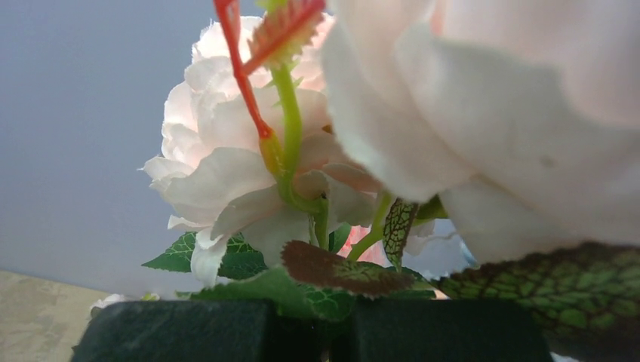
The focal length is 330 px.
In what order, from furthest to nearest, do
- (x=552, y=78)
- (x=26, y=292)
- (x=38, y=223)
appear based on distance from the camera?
(x=26, y=292) > (x=38, y=223) > (x=552, y=78)

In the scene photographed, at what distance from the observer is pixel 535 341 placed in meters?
0.031

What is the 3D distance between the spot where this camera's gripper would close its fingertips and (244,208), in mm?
66

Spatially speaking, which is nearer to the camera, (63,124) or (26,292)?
(63,124)

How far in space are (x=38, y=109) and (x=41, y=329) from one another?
41.0 centimetres

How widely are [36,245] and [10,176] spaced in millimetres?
164

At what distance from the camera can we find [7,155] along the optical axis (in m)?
0.512

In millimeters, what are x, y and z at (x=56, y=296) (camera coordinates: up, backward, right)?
(-223, -648, -539)

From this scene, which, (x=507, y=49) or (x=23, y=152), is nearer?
(x=507, y=49)

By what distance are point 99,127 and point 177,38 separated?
0.631 feet

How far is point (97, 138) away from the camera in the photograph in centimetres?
46.5

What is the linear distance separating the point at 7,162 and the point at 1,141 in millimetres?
39

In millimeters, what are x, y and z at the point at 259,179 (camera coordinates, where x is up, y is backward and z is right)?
(2, -90, -18)

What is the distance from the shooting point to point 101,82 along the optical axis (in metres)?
0.417

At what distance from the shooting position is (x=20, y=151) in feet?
1.650

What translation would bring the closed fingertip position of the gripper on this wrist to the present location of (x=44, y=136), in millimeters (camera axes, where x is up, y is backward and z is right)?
(107, -334, -415)

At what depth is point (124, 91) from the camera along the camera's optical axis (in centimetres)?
41.8

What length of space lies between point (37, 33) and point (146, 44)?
0.143m

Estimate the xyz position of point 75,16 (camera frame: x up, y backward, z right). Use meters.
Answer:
(0.197, -0.377, -0.291)

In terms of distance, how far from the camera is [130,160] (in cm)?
47.7

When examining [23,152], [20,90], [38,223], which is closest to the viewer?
[20,90]

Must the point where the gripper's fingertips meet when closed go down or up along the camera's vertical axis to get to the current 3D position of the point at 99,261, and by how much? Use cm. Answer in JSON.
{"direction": "down", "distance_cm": 11.0}

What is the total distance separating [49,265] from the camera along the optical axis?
0.653 m

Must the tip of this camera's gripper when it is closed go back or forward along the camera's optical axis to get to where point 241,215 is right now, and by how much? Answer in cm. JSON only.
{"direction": "back", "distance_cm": 5.5}

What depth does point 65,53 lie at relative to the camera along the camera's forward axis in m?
0.403

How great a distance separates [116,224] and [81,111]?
0.661 feet

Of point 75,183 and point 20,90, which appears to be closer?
point 20,90
